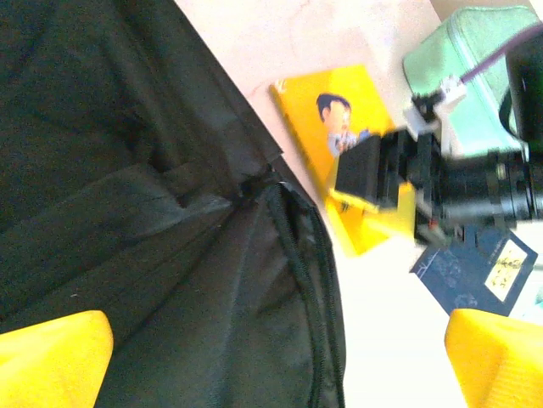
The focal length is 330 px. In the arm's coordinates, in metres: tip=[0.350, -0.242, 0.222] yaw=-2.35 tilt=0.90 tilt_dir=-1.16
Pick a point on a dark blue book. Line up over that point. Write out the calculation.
Dark blue book: at (481, 274)
Spot straight below the gripper: (188, 324)
Offset right in the picture ≈ 0.384 m
Offset up in the picture ≈ 0.058 m
Picture right, in the arm's axes = (cos(yaw), sin(yaw)) = (cos(-2.35), sin(-2.35)) = (-0.703, -0.711)
Picture up, in the arm's axes = (-sin(yaw), cos(yaw)) = (0.711, -0.703)
Move = offset right · picture right + offset up · picture up = 0.384 · (-0.703, -0.711) + 0.058 · (0.711, -0.703) = (-0.229, -0.314) m
New position = tip + move = (0.350, -0.242) + (-0.229, -0.314) = (0.121, -0.556) m
Distance to move = √((-0.229)² + (-0.314)²) = 0.389 m
Lined up to begin with (within 0.02 m)? 0.389 ≥ 0.02, so no
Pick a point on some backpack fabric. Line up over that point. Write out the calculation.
Backpack fabric: at (157, 212)
Spot straight below the gripper: (188, 324)
Offset right in the picture ≈ -0.026 m
Offset up in the picture ≈ 0.068 m
Picture right, in the arm's axes = (cos(yaw), sin(yaw)) = (cos(-2.35), sin(-2.35)) = (-0.703, -0.711)
Picture up, in the arm's axes = (-sin(yaw), cos(yaw)) = (0.711, -0.703)
Move = offset right · picture right + offset up · picture up = -0.026 · (-0.703, -0.711) + 0.068 · (0.711, -0.703) = (0.067, -0.029) m
New position = tip + move = (0.350, -0.242) + (0.067, -0.029) = (0.417, -0.271) m
Distance to move = √(0.067² + (-0.029)²) = 0.073 m
Lined up to begin with (within 0.02 m)? 0.073 ≥ 0.02, so no
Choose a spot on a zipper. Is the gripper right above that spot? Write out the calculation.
Zipper: at (274, 197)
Spot straight below the gripper: (188, 324)
Offset right in the picture ≈ 0.059 m
Offset up in the picture ≈ 0.093 m
Picture right, in the arm's axes = (cos(yaw), sin(yaw)) = (cos(-2.35), sin(-2.35)) = (-0.703, -0.711)
Picture up, in the arm's axes = (-sin(yaw), cos(yaw)) = (0.711, -0.703)
Move = offset right · picture right + offset up · picture up = 0.059 · (-0.703, -0.711) + 0.093 · (0.711, -0.703) = (0.025, -0.107) m
New position = tip + move = (0.350, -0.242) + (0.025, -0.107) = (0.375, -0.349) m
Distance to move = √(0.025² + (-0.107)²) = 0.110 m
Lined up (within 0.02 m)? 0.110 ≥ 0.02, so no
